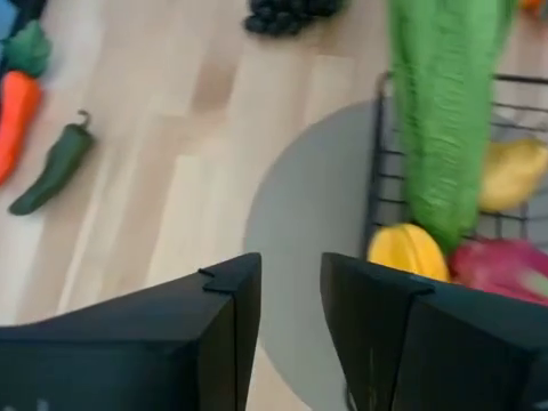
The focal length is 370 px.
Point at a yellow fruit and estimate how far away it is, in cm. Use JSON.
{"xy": [404, 250], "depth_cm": 34.1}
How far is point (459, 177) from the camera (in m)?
0.311
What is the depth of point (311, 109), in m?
0.450
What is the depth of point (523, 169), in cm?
33.1
